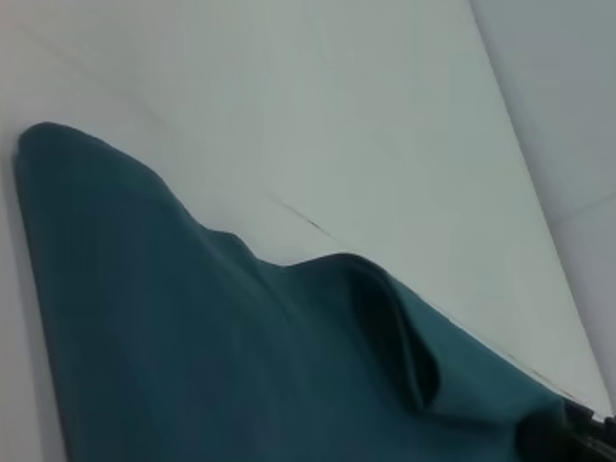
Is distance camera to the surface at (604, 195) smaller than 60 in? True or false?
True.
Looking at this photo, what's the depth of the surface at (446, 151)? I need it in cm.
Approximately 77.6 cm.
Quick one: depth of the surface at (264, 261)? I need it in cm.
Approximately 44.4 cm.
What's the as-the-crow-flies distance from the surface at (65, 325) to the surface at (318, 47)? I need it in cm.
Approximately 35.7 cm.
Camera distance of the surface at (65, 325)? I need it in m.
Approximately 0.311 m.
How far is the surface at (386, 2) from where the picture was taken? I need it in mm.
Approximately 812 mm.
